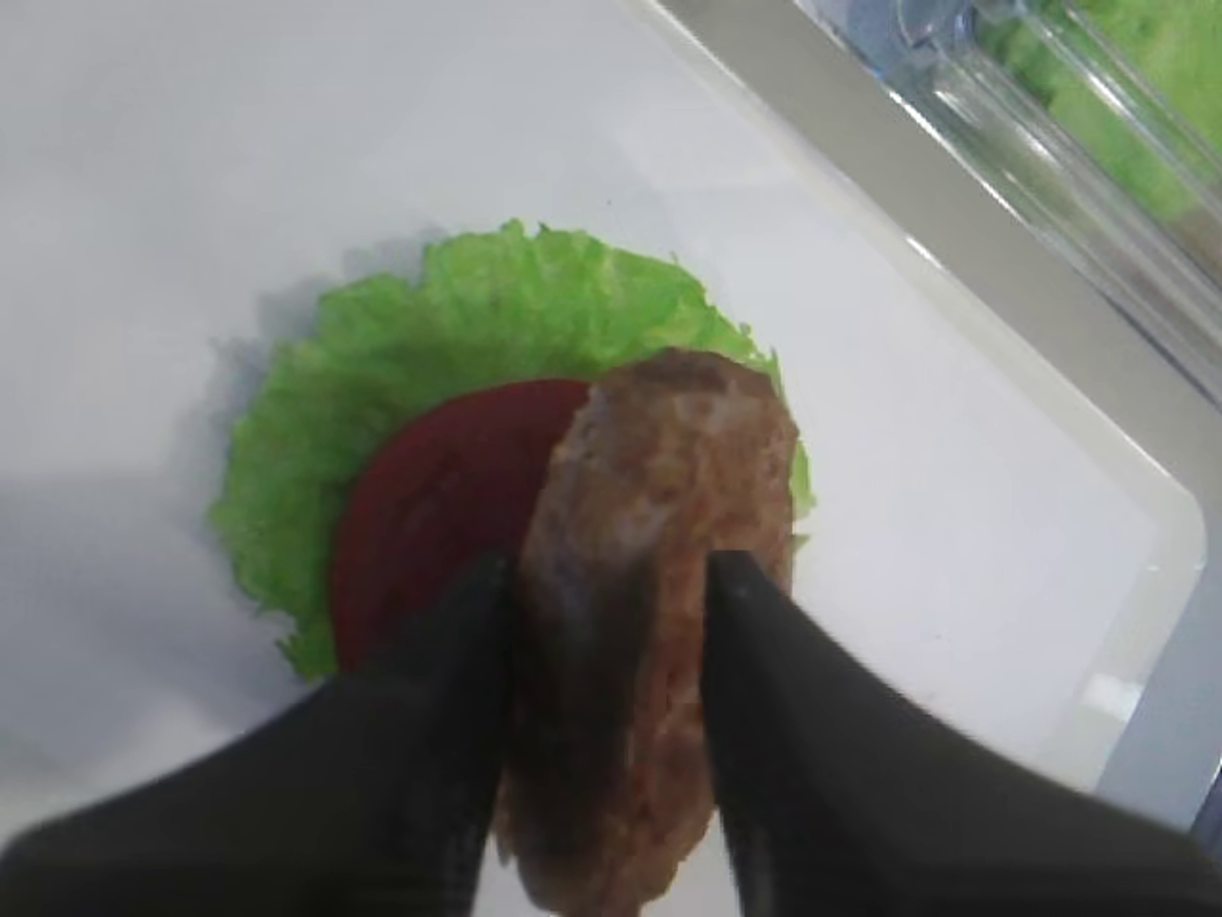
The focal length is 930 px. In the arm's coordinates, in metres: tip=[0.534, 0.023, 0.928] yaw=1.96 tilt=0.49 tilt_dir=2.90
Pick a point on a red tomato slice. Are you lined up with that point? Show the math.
Red tomato slice: at (447, 491)
Spot straight below the gripper: (612, 620)
Offset right in the picture ~ -0.014 m
Offset up in the picture ~ 0.014 m
Picture right, in the arm's axes = (cos(yaw), sin(yaw)) = (cos(1.96), sin(1.96)) = (-0.379, 0.925)
Picture up, in the arm's axes = (-sin(yaw), cos(yaw)) = (-0.925, -0.379)
Move = offset right * picture right + offset up * picture up = -0.014 * (-0.379, 0.925) + 0.014 * (-0.925, -0.379) = (-0.008, -0.018) m
New position = tip + move = (0.534, 0.023) + (-0.008, -0.018) = (0.526, 0.005) m
Length of the move = sqrt((-0.008)**2 + (-0.018)**2) = 0.01970 m
Lined up (within 0.02 m)? 0.01970 < 0.02, so yes
